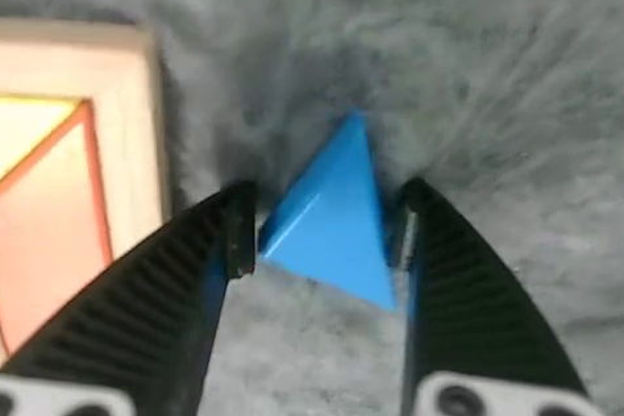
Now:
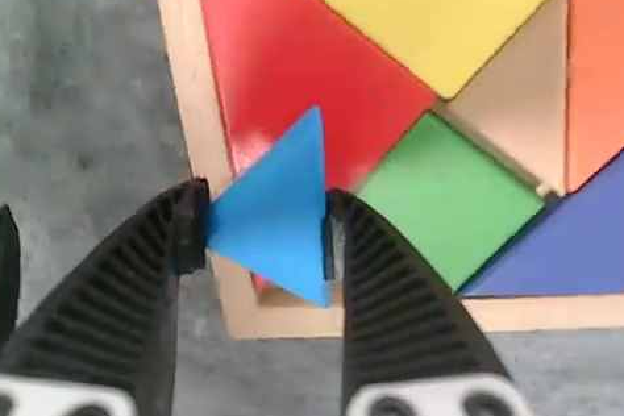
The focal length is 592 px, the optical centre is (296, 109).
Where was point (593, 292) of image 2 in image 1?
out of view
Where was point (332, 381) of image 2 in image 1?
out of view
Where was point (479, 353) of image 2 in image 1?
on the gripper
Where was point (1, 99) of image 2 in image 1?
out of view
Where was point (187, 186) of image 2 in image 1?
on the gripper
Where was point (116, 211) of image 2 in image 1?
out of view
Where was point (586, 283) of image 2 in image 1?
out of view
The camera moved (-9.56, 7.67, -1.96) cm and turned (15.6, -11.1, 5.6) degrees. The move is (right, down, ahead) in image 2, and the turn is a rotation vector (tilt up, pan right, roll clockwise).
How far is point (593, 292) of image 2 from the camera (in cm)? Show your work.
Match in image 1: out of view, so can't triangulate
Estimated depth ≈ 14.4 cm
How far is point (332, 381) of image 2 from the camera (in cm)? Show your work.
Match in image 1: out of view, so can't triangulate
Estimated depth ≈ 17.6 cm
